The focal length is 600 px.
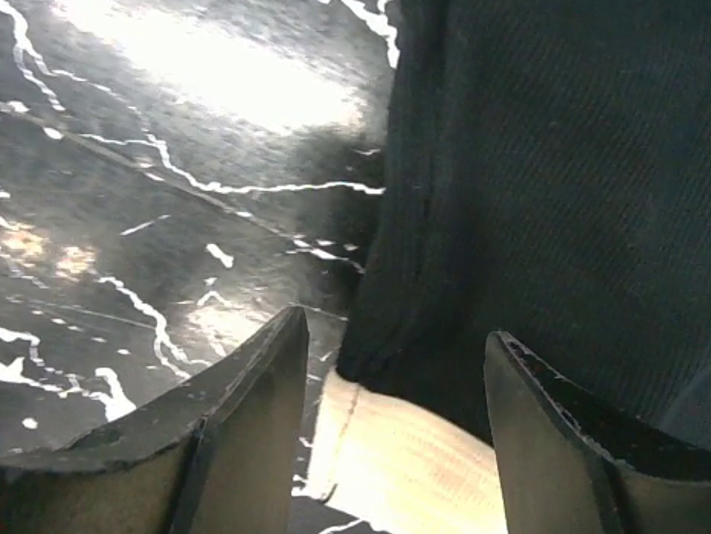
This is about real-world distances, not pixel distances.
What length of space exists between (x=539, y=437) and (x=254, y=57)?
0.389 ft

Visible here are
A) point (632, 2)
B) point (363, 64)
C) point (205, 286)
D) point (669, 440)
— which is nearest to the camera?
point (669, 440)

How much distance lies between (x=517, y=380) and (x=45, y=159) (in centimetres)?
14.0

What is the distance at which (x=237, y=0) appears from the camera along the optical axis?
153 millimetres

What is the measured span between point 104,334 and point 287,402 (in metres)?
0.08

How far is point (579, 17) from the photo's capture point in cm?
13.5

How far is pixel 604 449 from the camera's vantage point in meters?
0.07

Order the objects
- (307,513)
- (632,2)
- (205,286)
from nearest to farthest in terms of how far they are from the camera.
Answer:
(632,2)
(205,286)
(307,513)

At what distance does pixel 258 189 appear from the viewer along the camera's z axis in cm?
16.8

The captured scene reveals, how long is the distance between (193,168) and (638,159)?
4.60 inches

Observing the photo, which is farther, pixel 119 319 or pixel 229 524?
pixel 119 319

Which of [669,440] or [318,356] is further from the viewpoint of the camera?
[318,356]

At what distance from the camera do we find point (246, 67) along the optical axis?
15.8 cm

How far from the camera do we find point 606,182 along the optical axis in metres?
0.14

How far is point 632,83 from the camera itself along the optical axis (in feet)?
0.45

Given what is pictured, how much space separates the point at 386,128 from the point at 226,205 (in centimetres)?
4.9

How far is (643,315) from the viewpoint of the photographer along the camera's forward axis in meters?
0.15

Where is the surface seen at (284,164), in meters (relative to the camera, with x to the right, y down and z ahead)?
(-0.019, -0.028, 0.165)

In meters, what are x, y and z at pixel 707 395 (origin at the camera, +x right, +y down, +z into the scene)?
(0.100, 0.037, 0.163)

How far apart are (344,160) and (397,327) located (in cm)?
4.7

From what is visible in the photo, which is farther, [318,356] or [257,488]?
[318,356]

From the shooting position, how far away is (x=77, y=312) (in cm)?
18.3

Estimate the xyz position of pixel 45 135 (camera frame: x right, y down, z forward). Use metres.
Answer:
(-0.084, -0.036, 0.167)
